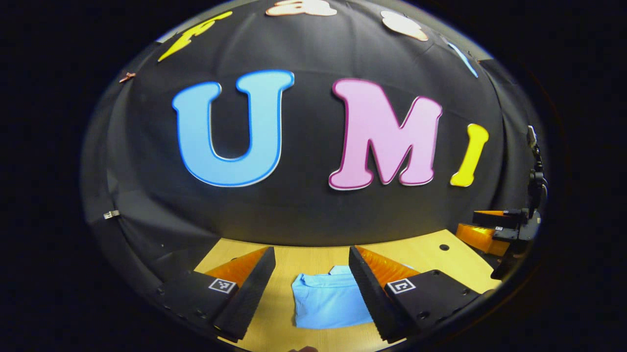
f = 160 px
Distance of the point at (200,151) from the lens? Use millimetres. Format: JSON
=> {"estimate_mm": 313}
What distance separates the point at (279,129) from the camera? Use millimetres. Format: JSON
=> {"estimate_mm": 318}
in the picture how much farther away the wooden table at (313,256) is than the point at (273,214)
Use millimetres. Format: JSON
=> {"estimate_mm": 77}
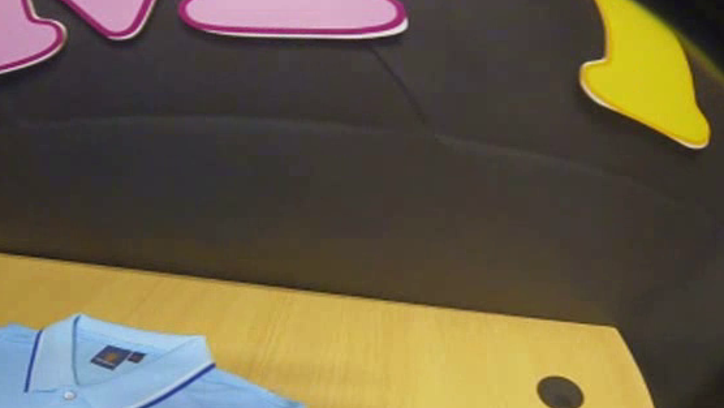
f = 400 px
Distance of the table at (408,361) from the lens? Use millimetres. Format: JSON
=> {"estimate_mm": 386}
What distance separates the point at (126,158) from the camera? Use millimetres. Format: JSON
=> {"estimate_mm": 322}
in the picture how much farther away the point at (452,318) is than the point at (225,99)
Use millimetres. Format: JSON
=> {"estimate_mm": 184}
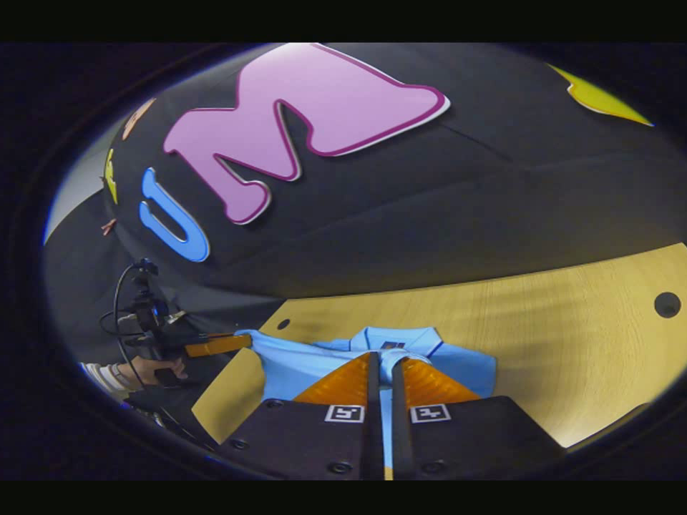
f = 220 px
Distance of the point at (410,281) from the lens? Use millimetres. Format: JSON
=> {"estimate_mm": 395}
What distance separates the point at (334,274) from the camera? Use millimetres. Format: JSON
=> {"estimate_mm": 431}
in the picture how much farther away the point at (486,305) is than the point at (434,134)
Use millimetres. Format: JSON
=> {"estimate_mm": 121}
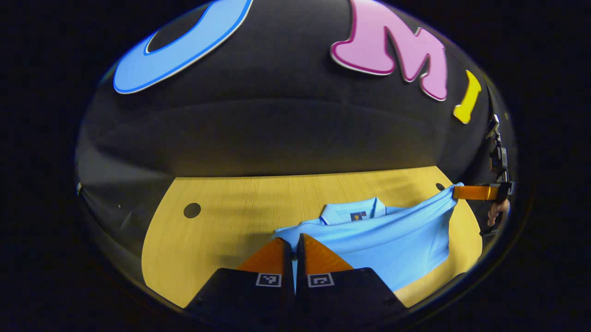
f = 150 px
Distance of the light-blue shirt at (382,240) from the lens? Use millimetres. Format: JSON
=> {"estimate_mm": 208}
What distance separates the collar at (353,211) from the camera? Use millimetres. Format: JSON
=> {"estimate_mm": 317}
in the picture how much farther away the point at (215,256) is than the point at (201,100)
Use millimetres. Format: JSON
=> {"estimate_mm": 37}
